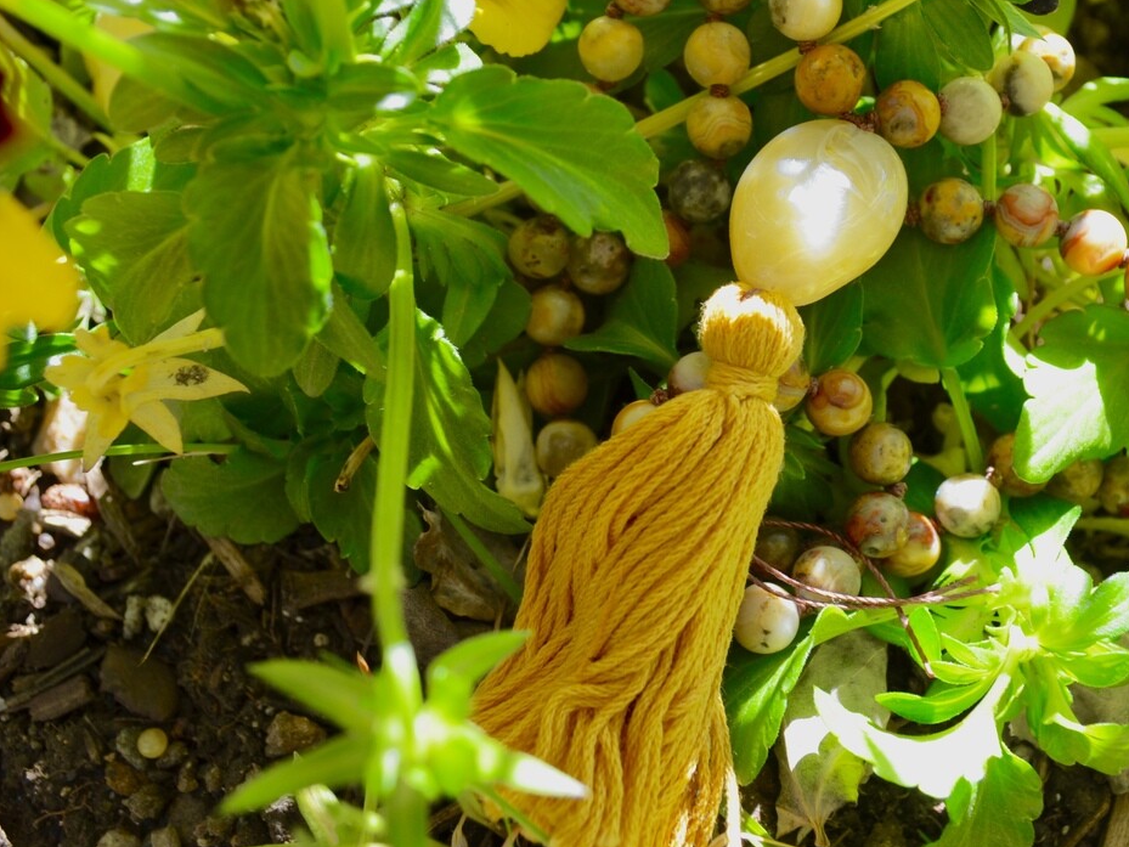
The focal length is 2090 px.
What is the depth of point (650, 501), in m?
0.234
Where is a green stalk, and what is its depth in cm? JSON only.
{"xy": [398, 468], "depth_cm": 18.0}
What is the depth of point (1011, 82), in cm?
25.9
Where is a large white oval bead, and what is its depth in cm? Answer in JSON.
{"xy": [817, 209], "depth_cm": 23.9}
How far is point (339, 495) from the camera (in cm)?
25.4
